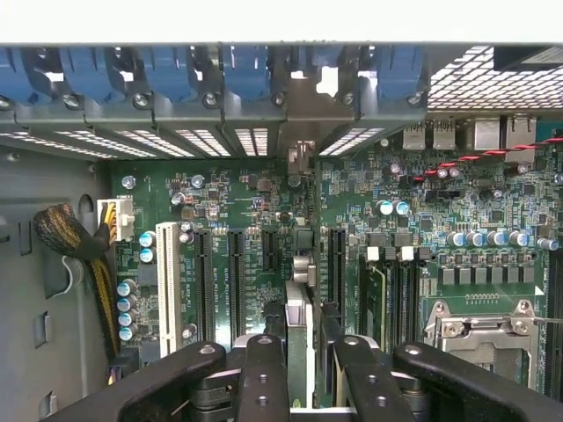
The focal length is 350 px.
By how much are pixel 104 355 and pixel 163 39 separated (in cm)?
20.3

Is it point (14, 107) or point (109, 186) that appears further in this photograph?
point (109, 186)

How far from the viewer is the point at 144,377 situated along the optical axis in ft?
0.287

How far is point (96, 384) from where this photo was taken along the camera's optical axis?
19.6cm

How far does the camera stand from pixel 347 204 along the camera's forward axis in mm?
213

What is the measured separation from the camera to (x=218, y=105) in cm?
10.1

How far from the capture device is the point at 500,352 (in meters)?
0.219

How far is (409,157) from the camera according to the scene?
208 millimetres

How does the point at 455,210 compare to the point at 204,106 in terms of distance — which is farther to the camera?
the point at 455,210

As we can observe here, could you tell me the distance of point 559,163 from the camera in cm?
21.6

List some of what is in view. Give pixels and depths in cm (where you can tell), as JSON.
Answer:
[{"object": "motherboard", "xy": [255, 211], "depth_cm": 21.1}, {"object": "gpu", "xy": [298, 304]}]

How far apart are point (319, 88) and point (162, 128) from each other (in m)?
0.052

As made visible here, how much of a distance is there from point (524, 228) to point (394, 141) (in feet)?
0.338

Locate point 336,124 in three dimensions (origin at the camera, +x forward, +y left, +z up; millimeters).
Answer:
(115, -19, 30)

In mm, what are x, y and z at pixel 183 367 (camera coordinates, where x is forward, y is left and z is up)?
(93, 26, -41)

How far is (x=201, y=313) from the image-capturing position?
8.30 inches

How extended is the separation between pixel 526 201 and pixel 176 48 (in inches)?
8.89

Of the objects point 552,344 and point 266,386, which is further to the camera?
point 552,344
